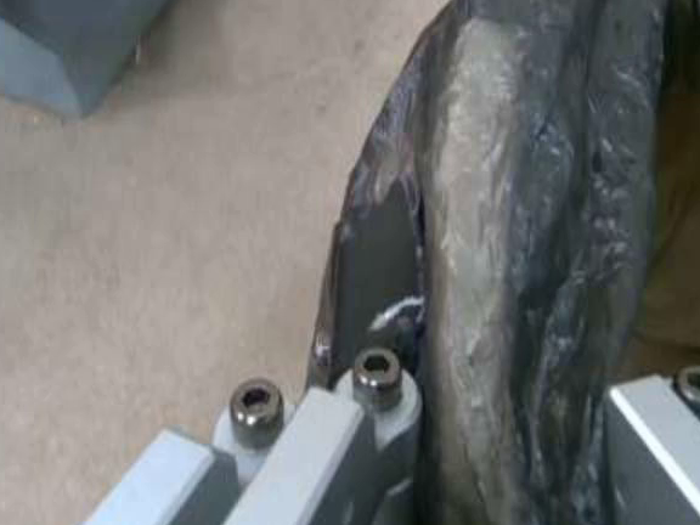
From the lens, the point at <43, 21> is about 0.56 metres away.
Taking depth into account, the point at <152, 181> and the point at <283, 310> are 0.20 metres apart.
From where the picture was taken, the point at <246, 367> is about 0.55 metres away.
The camera sees the point at <283, 310> at a depth of 0.58 metres.
